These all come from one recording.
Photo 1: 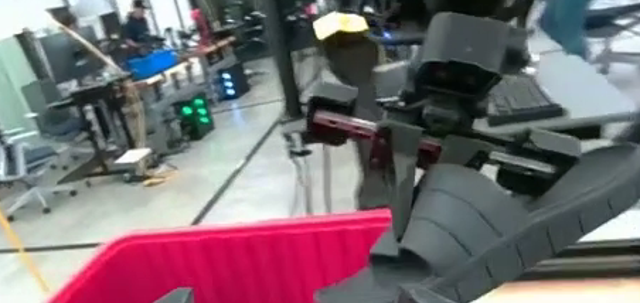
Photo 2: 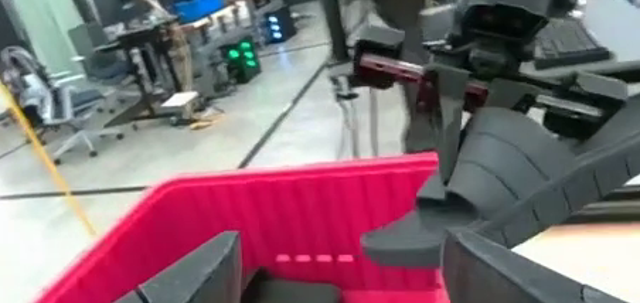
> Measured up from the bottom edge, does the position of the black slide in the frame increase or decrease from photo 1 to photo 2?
Increase
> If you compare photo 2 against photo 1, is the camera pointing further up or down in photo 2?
Down
